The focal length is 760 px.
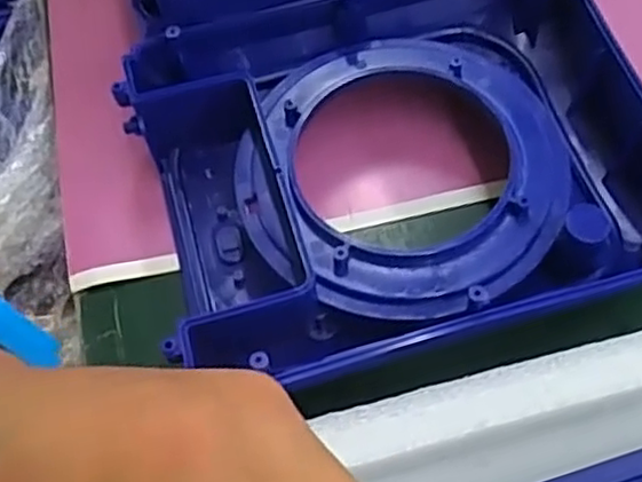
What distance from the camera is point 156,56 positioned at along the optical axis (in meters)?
0.36

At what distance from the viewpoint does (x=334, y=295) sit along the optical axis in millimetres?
314

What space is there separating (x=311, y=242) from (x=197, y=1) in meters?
0.13

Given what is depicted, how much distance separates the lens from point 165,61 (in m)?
0.36

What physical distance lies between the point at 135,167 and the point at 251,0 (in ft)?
0.33

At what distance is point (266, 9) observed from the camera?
1.198 ft

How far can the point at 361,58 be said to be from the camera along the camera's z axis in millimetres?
372

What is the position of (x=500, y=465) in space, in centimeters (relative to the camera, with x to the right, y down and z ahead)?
(6.9, 8.6, 29.0)

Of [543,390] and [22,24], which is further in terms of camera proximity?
[22,24]

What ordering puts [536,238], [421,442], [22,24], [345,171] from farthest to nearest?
1. [22,24]
2. [345,171]
3. [536,238]
4. [421,442]

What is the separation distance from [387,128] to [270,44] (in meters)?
0.07

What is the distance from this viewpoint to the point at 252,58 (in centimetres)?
38.0

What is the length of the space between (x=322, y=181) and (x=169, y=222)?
0.265 ft

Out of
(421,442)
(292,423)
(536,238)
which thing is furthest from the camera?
(536,238)

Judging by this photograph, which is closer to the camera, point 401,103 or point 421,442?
point 421,442

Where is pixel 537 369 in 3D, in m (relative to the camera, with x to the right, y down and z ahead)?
(0.081, 0.048, 0.284)

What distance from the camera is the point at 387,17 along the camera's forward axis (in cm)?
38.2

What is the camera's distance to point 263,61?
38.3cm

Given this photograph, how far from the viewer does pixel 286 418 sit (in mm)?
166

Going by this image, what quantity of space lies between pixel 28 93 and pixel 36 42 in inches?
2.95

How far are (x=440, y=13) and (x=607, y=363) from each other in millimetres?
199

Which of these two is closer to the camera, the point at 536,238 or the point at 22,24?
the point at 536,238

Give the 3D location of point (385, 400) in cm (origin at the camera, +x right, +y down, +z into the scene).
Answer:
(2.4, 5.9, 28.1)
